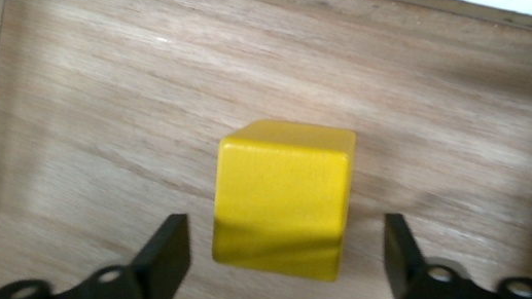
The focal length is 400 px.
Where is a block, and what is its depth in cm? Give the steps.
Pixel: (284, 199)
Endpoints: (215, 190), (348, 206)
Apparent span = √((348 - 215)² + (206 - 190)²) = 134 px
Physical span ≈ 4.8 cm
Distance = focal length × physical span / apparent span = 400 × 4.8 / 134 = 14.3 cm
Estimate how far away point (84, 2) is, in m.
0.202
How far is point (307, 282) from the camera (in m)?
0.200
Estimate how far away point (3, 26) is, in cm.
20.8
